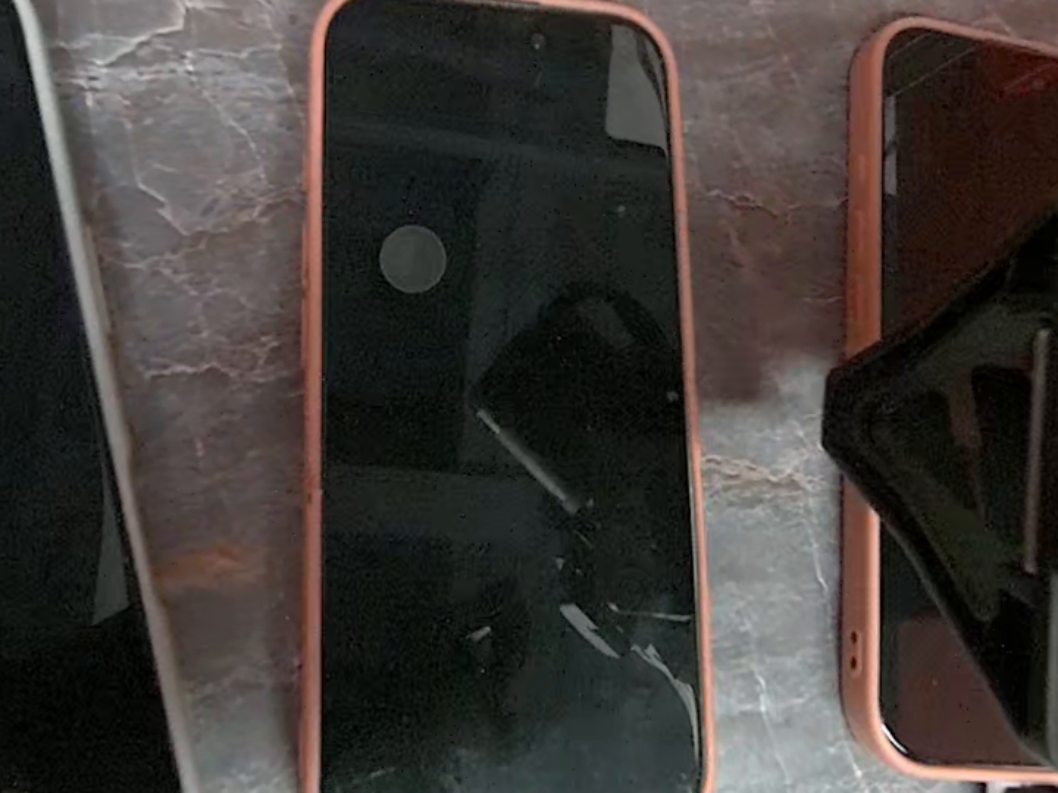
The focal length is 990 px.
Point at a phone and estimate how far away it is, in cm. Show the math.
Position in the image: (500, 599)
Opposite edges: (306, 433), (697, 433)
Size in pixels = 697 - 306 = 391 px
Real size ≈ 7.4 cm
Depth = focal length · real size / size in pixels = 990 · 7.4 / 391 = 18.7 cm
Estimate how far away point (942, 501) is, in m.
0.159
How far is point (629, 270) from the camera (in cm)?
19.6
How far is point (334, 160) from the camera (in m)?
0.184
